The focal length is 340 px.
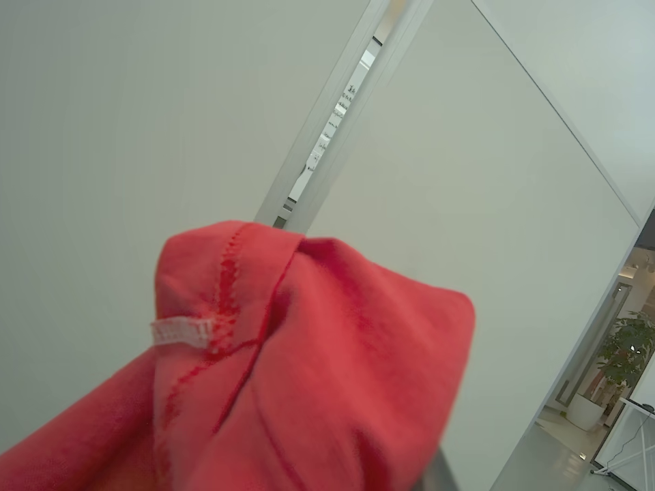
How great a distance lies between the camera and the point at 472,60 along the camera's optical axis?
1.855 feet

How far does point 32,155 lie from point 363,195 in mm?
457

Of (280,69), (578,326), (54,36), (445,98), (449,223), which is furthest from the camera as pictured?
(578,326)

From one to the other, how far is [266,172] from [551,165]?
606 mm

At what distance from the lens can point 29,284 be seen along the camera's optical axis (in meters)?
0.420

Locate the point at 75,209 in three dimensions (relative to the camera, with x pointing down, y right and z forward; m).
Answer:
(-0.047, -0.322, 0.422)

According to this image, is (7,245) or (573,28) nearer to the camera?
(7,245)

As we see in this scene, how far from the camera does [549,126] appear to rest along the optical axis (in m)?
0.667

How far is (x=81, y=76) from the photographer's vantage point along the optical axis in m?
0.388

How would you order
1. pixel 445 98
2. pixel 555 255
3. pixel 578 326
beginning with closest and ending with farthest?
pixel 445 98 < pixel 555 255 < pixel 578 326

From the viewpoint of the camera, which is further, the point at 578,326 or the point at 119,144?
the point at 578,326

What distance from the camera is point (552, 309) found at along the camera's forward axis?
2.842ft

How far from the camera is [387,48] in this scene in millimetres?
512

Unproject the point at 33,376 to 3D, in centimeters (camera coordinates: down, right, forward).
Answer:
(18.0, -40.2, 44.5)

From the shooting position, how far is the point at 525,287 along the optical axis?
797mm

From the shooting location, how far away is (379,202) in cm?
59.2

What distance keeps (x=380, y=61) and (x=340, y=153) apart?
152 millimetres

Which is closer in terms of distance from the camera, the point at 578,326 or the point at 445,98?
the point at 445,98

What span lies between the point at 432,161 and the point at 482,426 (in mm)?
728

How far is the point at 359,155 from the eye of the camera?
1.808 ft

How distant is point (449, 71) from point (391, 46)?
4.63 inches

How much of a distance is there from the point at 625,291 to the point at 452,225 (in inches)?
190.08

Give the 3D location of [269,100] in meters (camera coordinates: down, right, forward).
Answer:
(-0.209, -0.083, 0.479)
